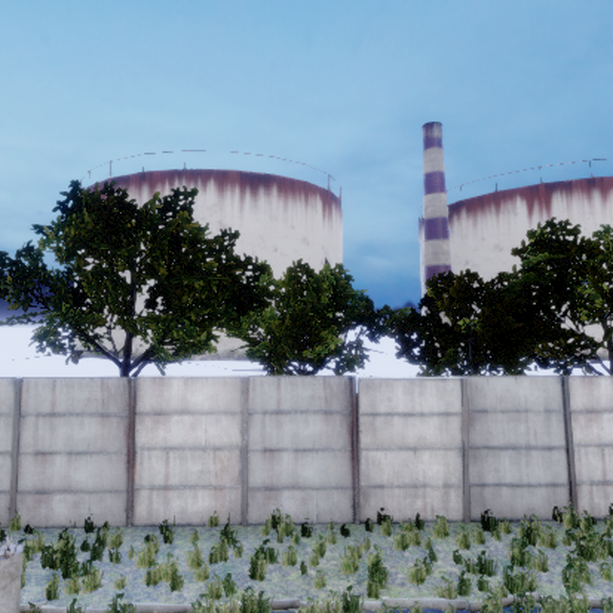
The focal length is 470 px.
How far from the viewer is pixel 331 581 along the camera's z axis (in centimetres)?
1004

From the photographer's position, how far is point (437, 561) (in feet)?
36.4

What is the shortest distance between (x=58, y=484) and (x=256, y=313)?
1143 centimetres

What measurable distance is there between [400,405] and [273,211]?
223 feet

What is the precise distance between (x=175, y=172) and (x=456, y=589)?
7394cm

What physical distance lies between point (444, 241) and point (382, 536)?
69.7 m

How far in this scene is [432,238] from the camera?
77.5 meters

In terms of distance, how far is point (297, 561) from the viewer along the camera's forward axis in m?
10.7

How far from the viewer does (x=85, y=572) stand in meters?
9.21

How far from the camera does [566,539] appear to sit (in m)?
12.3

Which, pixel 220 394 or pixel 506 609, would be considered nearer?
pixel 506 609

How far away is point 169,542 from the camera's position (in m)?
11.2

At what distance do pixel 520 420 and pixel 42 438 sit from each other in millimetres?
12568

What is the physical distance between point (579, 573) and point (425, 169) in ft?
246

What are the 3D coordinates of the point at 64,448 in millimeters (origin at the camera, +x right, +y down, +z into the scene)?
(-6207, 3617, 11698)

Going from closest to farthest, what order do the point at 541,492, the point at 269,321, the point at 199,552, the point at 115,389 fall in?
the point at 199,552, the point at 115,389, the point at 541,492, the point at 269,321

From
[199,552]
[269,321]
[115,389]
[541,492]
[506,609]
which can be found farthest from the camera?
[269,321]

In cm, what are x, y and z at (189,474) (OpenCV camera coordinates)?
(-310, 429, 1228)

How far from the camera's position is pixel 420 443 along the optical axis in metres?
13.2

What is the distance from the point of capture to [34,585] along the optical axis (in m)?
9.10

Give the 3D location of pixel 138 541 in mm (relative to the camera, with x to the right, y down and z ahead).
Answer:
(-4040, 5530, 11260)

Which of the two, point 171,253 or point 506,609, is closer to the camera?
point 506,609
